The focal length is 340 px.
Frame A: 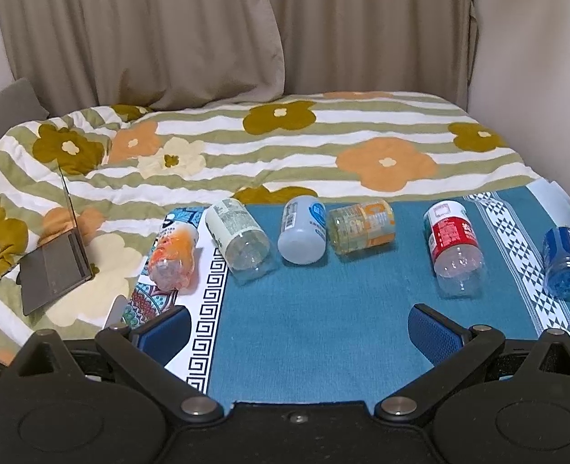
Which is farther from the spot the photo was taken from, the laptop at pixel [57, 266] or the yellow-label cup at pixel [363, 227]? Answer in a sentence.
Depth comparison of the laptop at pixel [57, 266] and the yellow-label cup at pixel [363, 227]: the farther is the laptop.

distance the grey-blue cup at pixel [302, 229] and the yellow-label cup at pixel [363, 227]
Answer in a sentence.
Measured in 3D, the distance from the grey-blue cup at pixel [302, 229] to the yellow-label cup at pixel [363, 227] is 77 mm.

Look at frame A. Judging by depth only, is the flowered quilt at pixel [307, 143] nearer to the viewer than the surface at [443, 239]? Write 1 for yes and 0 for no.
0

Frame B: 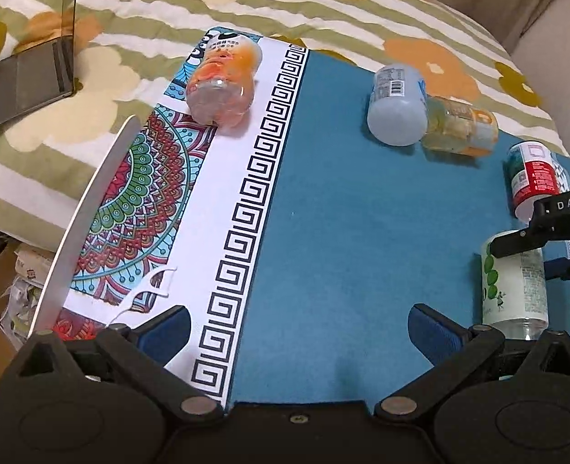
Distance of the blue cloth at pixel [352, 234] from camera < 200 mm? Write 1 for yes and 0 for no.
0

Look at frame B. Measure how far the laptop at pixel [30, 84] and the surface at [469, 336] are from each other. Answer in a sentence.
Between the laptop at pixel [30, 84] and the surface at [469, 336], the distance is 765 mm.

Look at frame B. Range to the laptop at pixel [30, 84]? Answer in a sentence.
The estimated depth of the laptop at pixel [30, 84] from the camera is 484 mm.

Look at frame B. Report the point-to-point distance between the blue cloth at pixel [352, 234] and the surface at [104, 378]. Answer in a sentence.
A straight line from the blue cloth at pixel [352, 234] to the surface at [104, 378] would be 227 mm long.

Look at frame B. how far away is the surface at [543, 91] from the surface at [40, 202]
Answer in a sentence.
Taking depth into account, the surface at [40, 202] and the surface at [543, 91] are 1590 mm apart.

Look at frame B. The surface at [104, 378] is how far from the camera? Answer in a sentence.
The camera's distance to the surface at [104, 378] comes out to 86 mm.

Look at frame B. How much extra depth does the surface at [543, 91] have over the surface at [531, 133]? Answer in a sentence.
Behind the surface at [531, 133], at a greater camera distance, sits the surface at [543, 91], by 254 mm.

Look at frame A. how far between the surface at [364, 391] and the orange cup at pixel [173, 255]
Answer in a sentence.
The distance from the surface at [364, 391] to the orange cup at pixel [173, 255] is 271 mm.

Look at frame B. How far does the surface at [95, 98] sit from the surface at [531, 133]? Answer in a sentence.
The vector from the surface at [531, 133] to the surface at [95, 98] has a length of 1015 mm.

